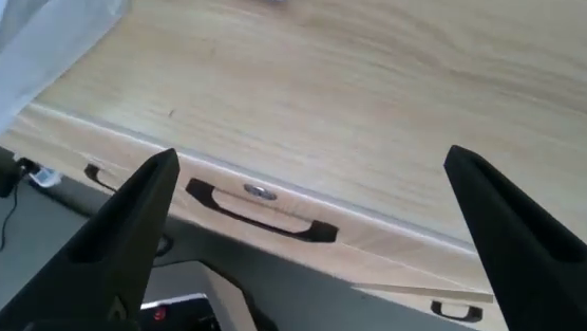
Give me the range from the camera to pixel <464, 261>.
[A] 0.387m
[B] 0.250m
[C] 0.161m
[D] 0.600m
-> [B]
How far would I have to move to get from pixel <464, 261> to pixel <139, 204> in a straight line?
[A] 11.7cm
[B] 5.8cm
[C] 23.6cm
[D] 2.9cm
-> [C]
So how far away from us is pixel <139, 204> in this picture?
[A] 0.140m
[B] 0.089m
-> [B]
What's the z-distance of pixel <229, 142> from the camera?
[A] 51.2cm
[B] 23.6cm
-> [B]
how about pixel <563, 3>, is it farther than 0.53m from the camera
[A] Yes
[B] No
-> [B]
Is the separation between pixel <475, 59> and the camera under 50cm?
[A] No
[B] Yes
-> [B]
